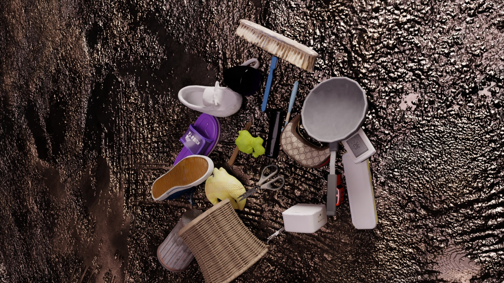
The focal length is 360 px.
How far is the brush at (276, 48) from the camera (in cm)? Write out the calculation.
Edge pixels: (238, 25), (314, 62)
True size parallel to the image plane ≈ 23.7 cm
Size in pixels = √((314 − 238)² + (62 − 25)²) = 85 px
Distance = focal length × true size / size in pixels = 360 × 23.7 / 85 = 100.4 cm
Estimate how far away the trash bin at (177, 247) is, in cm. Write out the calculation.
Edge pixels: (202, 211), (161, 265)
True size parallel to the image plane ≈ 23.6 cm
Size in pixels = √((202 − 161)² + (265 − 211)²) = 68 px
Distance = focal length × true size / size in pixels = 360 × 23.6 / 68 = 124.9 cm
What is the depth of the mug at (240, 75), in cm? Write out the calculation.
Edge pixels: (223, 76), (261, 76)
True size parallel to the image plane ≈ 11.7 cm
Size in pixels = 261 − 223 = 38 px
Distance = focal length × true size / size in pixels = 360 × 11.7 / 38 = 110.8 cm
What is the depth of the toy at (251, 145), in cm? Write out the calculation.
Edge pixels: (236, 138), (265, 151)
True size parallel to the image plane ≈ 9.8 cm
Size in pixels = √((265 − 236)² + (151 − 138)²) = 32 px
Distance = focal length × true size / size in pixels = 360 × 9.8 / 32 = 110.3 cm
